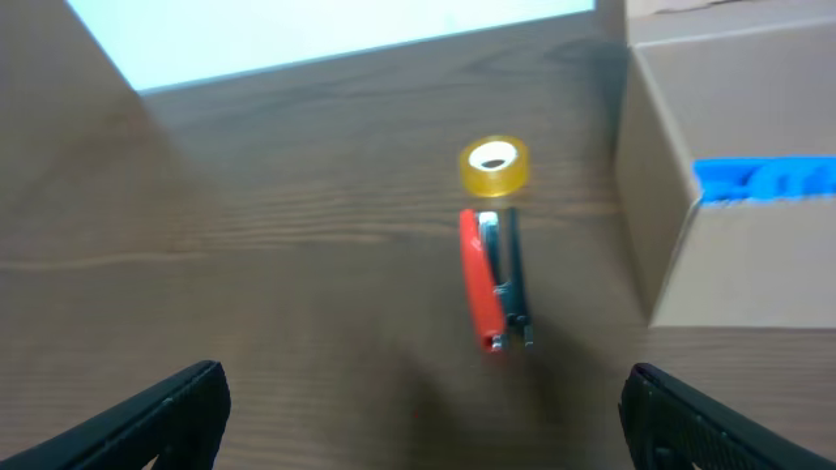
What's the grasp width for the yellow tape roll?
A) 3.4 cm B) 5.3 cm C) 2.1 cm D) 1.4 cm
B

